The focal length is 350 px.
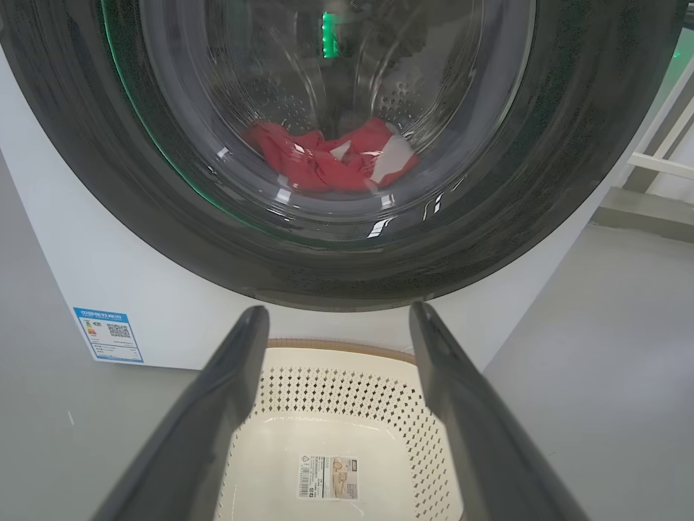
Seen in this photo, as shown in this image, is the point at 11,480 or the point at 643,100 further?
the point at 11,480

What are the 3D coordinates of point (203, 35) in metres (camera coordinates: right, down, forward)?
(-0.133, -0.209, 0.331)

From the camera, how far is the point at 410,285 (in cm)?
38.2

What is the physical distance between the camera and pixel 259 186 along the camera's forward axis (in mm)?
375

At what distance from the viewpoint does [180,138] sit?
0.333 metres

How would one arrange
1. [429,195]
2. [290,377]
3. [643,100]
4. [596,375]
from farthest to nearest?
[596,375]
[290,377]
[429,195]
[643,100]

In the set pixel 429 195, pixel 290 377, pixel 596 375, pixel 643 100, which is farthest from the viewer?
pixel 596 375

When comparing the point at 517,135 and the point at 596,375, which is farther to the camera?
the point at 596,375

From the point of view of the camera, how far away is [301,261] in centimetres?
37.3

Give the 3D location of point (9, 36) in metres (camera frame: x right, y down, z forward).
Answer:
(-0.241, -0.161, 0.245)

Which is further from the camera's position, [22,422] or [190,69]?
[22,422]

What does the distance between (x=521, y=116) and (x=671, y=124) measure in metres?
1.504

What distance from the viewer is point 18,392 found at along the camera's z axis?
495 millimetres

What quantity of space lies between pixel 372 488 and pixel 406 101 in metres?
0.500

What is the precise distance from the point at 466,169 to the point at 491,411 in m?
0.327

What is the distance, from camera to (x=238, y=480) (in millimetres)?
454

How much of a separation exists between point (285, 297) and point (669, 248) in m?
1.585

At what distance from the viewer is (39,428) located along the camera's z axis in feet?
1.516

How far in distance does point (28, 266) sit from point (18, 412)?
1.133ft

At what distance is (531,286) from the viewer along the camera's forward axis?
447 mm

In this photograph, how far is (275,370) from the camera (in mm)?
488

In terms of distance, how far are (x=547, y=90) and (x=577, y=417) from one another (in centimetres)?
61.7

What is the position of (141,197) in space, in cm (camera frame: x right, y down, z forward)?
(-19.3, -5.9, 33.2)
